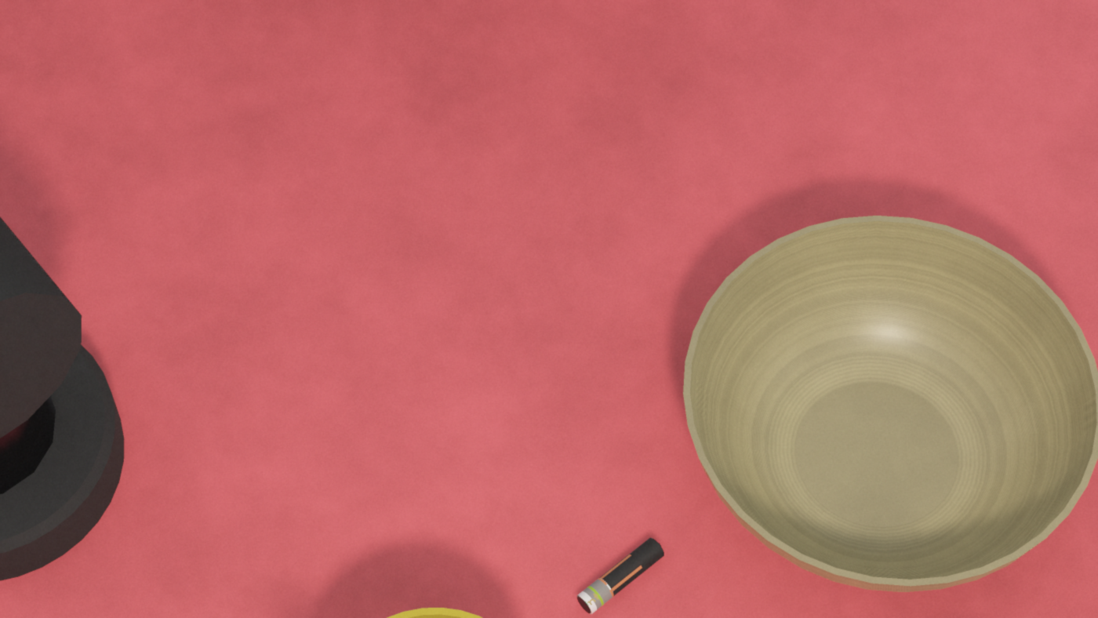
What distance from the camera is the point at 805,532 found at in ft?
3.454

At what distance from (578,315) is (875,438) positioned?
0.154 m

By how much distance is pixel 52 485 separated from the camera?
3.405 ft

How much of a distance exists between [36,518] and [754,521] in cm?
31.5

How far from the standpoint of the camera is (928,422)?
1.089m

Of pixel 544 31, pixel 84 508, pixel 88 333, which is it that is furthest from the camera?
pixel 544 31

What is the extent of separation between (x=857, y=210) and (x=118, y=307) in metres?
0.364

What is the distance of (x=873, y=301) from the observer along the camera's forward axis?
1.099 meters

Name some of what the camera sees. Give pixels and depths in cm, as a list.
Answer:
- battery [620, 576]: 104.3 cm

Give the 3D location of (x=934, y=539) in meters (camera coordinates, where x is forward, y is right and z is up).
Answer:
(1.055, 0.174, -0.104)

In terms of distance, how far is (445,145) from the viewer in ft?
3.846

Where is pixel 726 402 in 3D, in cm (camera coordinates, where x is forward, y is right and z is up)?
(107.0, 8.1, -4.3)

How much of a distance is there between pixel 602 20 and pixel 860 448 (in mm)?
276

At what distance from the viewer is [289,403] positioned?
1098mm

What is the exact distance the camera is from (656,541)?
3.450 feet

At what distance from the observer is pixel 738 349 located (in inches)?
42.45

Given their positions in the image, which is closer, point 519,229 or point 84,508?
point 84,508

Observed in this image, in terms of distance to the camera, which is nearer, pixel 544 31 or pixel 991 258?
pixel 991 258
